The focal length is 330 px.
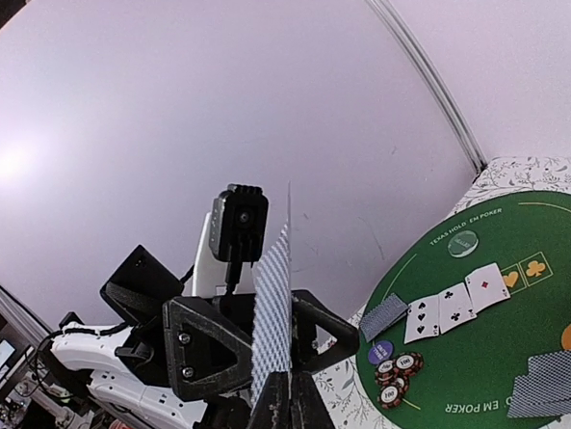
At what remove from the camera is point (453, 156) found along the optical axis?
73.2cm

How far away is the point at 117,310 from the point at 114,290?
0.04 meters

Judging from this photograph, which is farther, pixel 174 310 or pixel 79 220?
pixel 79 220

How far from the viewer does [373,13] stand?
63.0 cm

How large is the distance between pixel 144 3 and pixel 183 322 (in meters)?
0.60

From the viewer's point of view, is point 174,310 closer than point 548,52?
Yes

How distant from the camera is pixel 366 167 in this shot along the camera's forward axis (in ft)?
2.21

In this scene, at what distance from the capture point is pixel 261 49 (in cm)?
58.0

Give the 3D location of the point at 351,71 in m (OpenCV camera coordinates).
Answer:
(0.139, -0.298, 0.636)

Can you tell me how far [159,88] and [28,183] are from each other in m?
0.31

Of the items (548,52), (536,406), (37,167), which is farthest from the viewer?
(37,167)

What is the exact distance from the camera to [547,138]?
20.21 inches

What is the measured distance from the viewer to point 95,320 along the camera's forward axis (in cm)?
54.8

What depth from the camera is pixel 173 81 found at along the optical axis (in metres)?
0.54

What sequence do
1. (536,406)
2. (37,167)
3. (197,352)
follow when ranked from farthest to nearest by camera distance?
(37,167) > (536,406) > (197,352)

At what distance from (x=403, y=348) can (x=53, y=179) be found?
0.68 meters

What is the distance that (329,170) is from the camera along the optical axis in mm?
650

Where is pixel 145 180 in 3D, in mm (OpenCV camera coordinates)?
(-251, -61, 553)

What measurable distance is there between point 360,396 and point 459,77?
0.67 m

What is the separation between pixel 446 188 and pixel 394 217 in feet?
0.55

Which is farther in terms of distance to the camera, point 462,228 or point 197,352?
point 462,228

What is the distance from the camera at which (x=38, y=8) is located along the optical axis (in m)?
0.43

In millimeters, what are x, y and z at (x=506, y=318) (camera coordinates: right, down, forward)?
(309, 145, 371)
